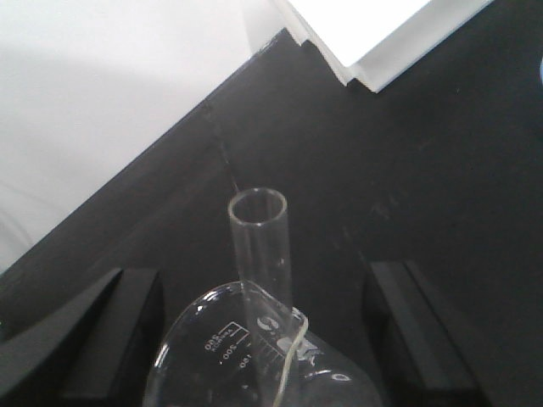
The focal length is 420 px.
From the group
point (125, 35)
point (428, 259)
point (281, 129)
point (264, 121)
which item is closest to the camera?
point (428, 259)

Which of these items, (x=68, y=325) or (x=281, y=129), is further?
(x=281, y=129)

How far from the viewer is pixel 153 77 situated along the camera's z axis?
23.09 inches

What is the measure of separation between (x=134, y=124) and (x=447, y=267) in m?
0.491

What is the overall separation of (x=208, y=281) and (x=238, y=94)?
30.7cm

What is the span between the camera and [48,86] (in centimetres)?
56.0

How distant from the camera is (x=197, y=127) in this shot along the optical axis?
0.609 metres

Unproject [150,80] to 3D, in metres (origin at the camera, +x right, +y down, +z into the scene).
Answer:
(-0.161, -0.149, 0.589)

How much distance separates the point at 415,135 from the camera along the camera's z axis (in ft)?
1.115

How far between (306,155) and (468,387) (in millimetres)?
353

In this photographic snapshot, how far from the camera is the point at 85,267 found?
0.579m

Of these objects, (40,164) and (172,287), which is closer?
(172,287)

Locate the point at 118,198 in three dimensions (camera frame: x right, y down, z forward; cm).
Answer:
(-23.0, 1.9, 65.6)

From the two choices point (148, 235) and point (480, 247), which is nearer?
point (480, 247)

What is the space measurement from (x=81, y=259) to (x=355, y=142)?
0.433 meters

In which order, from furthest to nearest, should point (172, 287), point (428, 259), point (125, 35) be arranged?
point (125, 35) > point (172, 287) > point (428, 259)

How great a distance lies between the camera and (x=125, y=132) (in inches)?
24.45

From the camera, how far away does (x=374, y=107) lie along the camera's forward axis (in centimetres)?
39.4

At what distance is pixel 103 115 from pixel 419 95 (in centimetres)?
43.4

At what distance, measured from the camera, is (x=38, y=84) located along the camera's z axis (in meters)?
0.555

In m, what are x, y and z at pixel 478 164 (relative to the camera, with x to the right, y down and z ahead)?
(0.146, -0.016, 0.288)

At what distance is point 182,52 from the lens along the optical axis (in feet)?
1.896

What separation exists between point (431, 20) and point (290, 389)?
0.976 ft
